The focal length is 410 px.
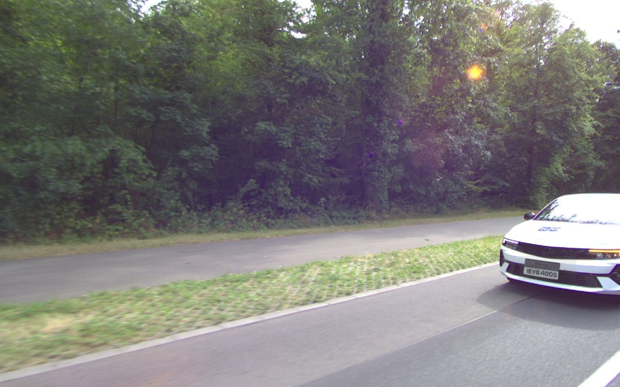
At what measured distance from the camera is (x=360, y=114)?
1692 cm

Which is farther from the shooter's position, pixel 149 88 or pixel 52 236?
pixel 149 88

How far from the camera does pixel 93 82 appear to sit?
11371mm

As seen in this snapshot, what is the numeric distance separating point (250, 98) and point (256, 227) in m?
5.52

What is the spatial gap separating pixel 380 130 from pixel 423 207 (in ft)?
14.6

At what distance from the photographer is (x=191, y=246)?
8960 mm

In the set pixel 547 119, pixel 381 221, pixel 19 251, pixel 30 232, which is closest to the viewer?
pixel 19 251

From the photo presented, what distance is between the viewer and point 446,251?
8.87 meters

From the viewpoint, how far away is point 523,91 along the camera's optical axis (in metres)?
24.4

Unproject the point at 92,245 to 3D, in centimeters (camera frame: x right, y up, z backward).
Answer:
(-450, -104, -880)

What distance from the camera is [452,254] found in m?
8.66

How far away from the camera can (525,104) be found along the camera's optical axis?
2122cm

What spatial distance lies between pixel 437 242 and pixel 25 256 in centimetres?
859

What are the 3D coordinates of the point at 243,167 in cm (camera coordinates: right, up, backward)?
(-285, 110, -1782)

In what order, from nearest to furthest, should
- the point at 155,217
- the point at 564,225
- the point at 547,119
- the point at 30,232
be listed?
the point at 564,225
the point at 30,232
the point at 155,217
the point at 547,119

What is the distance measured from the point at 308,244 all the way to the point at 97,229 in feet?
17.5

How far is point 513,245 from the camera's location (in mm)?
5981

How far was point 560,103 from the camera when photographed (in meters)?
20.3

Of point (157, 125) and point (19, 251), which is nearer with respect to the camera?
point (19, 251)

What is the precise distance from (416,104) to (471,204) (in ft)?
23.0

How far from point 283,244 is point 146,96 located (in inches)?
241

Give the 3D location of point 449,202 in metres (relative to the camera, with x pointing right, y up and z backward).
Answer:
(8.14, -0.54, -23.34)
